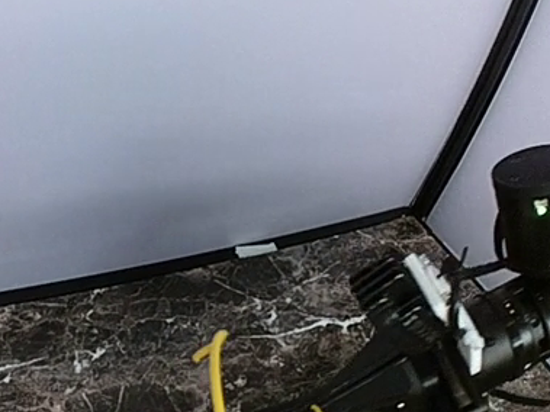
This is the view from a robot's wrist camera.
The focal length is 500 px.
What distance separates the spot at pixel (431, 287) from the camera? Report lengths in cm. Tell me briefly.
The depth of the spot at pixel (431, 287) is 21.1cm.
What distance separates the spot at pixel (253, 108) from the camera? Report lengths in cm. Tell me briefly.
The depth of the spot at pixel (253, 108) is 55.8cm.
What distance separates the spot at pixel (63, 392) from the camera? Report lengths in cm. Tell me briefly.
The depth of the spot at pixel (63, 392) is 45.2cm.
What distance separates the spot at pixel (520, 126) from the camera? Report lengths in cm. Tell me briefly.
The depth of the spot at pixel (520, 126) is 75.2cm.
